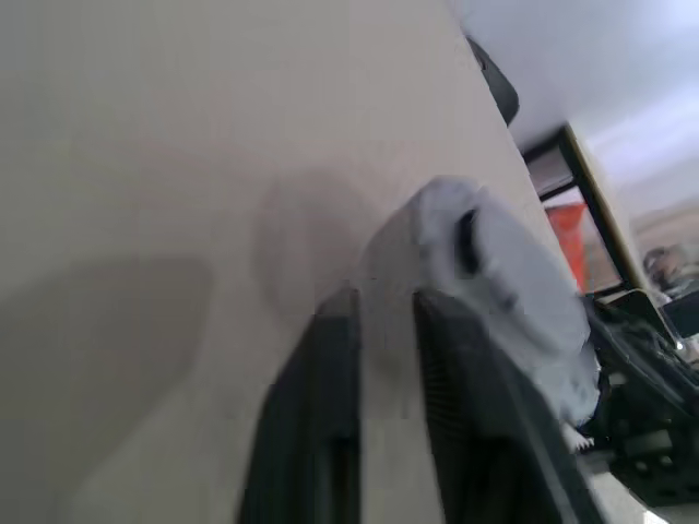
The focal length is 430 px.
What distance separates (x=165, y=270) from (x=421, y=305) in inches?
2.75

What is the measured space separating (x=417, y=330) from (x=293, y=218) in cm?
8.9

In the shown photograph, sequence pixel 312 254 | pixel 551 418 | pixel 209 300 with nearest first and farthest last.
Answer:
pixel 551 418 → pixel 209 300 → pixel 312 254

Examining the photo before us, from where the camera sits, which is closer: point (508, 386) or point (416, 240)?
point (508, 386)

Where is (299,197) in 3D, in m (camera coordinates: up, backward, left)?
(0.027, -0.174, 0.020)

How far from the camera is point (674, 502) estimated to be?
18.7cm

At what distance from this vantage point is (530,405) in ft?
0.21

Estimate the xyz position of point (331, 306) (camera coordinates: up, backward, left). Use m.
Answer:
(-0.008, -0.086, 0.004)

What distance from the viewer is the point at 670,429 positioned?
18.0cm

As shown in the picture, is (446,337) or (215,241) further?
(215,241)

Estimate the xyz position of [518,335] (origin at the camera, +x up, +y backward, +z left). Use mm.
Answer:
(-21, -127, -50)

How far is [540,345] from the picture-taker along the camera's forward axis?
0.423 feet

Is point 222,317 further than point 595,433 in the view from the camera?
No

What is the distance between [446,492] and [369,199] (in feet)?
0.53

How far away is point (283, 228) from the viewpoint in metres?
0.16

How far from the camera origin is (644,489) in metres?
0.19

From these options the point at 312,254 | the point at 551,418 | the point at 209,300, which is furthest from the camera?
the point at 312,254

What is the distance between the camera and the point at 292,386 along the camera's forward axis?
0.07 metres

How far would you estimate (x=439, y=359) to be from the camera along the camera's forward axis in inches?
2.92

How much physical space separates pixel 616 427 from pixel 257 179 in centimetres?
19.3

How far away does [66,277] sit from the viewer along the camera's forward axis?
0.10 m

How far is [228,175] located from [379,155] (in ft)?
0.38

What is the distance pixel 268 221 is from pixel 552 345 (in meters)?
0.10
